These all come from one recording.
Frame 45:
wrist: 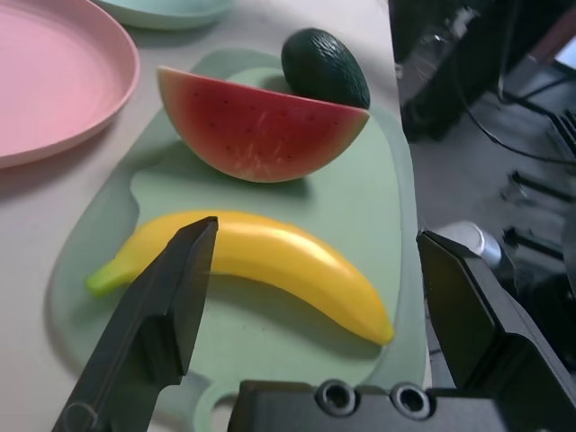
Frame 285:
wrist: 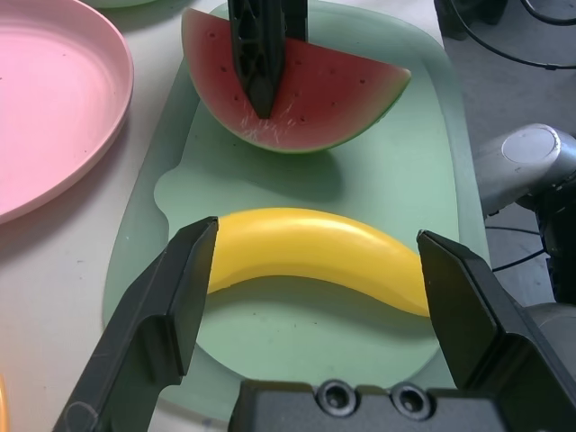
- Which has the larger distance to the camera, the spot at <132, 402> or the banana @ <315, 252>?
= banana @ <315, 252>
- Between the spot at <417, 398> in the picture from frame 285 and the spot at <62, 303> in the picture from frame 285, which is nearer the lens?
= spot at <417, 398> in the picture from frame 285
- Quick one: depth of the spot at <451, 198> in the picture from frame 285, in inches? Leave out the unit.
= 9.1
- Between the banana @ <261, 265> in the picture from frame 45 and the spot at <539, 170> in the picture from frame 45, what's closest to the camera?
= banana @ <261, 265> in the picture from frame 45
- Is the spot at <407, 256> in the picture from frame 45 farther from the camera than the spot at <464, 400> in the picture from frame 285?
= yes
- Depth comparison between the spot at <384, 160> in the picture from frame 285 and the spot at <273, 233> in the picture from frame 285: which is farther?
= spot at <384, 160> in the picture from frame 285
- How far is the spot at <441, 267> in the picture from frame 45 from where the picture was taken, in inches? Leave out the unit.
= 4.2
